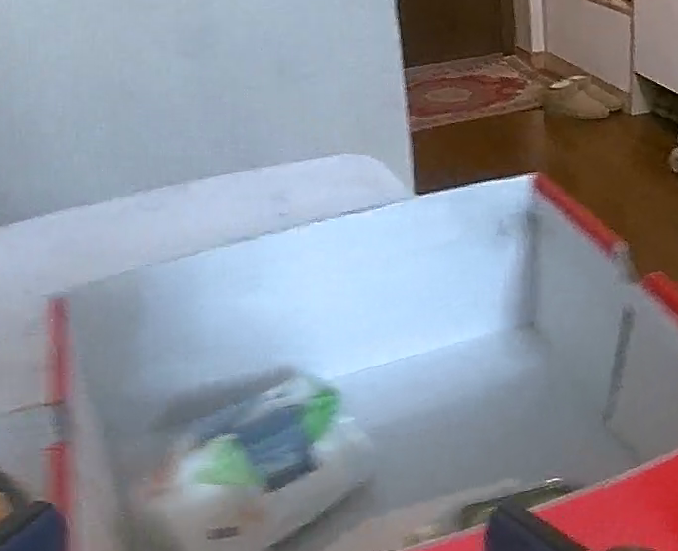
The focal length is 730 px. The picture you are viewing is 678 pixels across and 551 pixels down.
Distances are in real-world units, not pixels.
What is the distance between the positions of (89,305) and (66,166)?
102.7 centimetres

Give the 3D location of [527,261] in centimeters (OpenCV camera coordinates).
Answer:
(10.9, -0.9, 41.6)

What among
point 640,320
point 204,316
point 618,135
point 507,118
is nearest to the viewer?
point 640,320

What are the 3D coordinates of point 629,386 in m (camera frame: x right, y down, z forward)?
(0.141, 0.051, 0.333)

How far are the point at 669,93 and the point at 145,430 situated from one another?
2.455m

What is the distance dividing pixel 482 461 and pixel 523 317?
11.3 centimetres

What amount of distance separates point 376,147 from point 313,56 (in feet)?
0.755

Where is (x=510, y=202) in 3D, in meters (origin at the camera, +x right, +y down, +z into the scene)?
(0.094, -0.040, 0.393)

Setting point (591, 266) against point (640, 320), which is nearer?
point (640, 320)

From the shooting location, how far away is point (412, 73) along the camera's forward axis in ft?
9.464

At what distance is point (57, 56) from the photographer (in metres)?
1.179

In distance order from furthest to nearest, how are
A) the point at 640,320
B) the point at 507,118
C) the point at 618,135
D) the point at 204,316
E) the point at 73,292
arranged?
the point at 507,118 → the point at 618,135 → the point at 204,316 → the point at 73,292 → the point at 640,320

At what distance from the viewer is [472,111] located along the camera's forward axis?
257.2cm

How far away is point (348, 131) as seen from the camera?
1414mm

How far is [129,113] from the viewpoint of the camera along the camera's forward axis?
126.8 centimetres

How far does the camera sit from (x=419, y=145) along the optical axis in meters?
2.416

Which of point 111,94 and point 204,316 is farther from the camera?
point 111,94

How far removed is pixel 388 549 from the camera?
31.6 cm

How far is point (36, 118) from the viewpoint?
1217mm

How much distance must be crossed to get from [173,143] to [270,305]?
1013 millimetres

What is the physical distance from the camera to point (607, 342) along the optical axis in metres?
0.348

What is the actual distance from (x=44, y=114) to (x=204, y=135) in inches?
11.71

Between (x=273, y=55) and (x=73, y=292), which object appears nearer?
(x=73, y=292)
